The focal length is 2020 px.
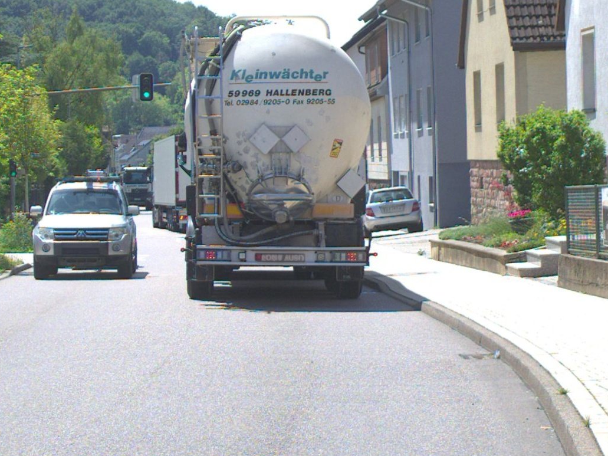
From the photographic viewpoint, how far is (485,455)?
39.0ft

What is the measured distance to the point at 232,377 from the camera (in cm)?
1639

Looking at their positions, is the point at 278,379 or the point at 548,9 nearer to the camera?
the point at 278,379

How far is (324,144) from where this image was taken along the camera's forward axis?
2642cm

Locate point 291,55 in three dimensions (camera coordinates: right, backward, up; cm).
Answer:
(-17, -2646, 225)

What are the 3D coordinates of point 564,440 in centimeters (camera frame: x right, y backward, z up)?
(160, -1246, -130)

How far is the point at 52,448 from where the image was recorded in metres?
11.8

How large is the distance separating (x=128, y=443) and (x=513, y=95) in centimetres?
3677

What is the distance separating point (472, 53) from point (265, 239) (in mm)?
34300

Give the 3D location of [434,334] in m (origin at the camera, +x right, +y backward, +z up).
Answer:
(1.37, -21.21, -1.11)

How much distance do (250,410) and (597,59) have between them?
25112mm

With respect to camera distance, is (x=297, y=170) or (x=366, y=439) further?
(x=297, y=170)

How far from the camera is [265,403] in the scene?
47.5 feet

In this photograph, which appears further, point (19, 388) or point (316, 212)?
point (316, 212)

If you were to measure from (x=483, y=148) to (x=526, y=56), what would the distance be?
14.2 metres

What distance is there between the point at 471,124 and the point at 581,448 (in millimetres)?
48322

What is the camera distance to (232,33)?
26.8 m

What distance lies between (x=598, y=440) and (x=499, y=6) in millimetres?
39674

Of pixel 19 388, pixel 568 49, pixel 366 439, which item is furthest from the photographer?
pixel 568 49

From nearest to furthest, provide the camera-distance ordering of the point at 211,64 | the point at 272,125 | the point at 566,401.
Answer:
the point at 566,401, the point at 272,125, the point at 211,64

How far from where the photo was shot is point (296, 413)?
13930 mm

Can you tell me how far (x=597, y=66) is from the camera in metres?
38.0

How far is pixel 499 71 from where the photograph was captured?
5163cm
